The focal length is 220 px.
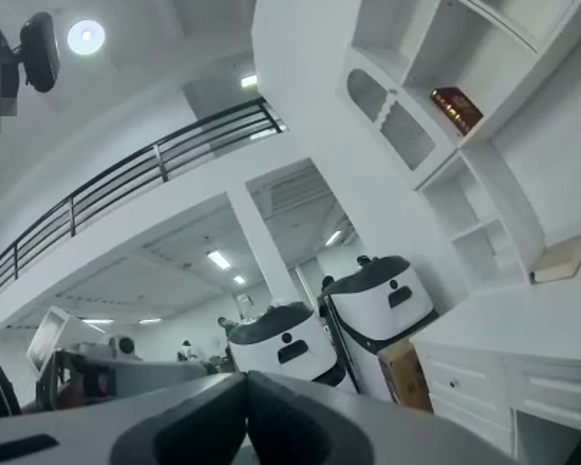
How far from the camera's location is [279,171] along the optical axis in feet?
7.33

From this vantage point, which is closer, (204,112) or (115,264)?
(115,264)

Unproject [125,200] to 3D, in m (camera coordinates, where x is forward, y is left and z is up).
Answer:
(2.147, 1.936, 0.459)

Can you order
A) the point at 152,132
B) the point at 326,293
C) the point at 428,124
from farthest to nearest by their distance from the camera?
the point at 152,132, the point at 326,293, the point at 428,124

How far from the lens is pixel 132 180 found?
221.8 cm

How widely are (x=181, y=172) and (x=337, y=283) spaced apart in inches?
82.03

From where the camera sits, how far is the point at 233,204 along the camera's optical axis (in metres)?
2.02

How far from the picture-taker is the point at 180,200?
197.9 centimetres

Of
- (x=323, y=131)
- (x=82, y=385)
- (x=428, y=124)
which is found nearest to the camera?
(x=82, y=385)

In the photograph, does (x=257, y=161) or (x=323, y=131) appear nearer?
(x=323, y=131)

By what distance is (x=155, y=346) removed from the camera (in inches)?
172.72

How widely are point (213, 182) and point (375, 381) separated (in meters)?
2.09

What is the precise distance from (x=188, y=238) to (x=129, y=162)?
1.31 meters

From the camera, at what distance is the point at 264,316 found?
1.03 m

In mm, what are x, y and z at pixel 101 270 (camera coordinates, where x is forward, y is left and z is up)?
(2256, 2591, -443)

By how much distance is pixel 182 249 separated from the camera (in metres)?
3.00

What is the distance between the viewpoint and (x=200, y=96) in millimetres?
3139

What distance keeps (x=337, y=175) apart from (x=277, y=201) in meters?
1.26

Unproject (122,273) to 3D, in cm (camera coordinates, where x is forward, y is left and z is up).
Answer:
(261.8, 251.8, -55.0)

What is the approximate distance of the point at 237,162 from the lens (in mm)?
2153

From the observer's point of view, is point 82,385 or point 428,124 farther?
point 428,124

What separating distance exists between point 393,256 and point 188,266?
3366 millimetres

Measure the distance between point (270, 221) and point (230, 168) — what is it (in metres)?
1.48
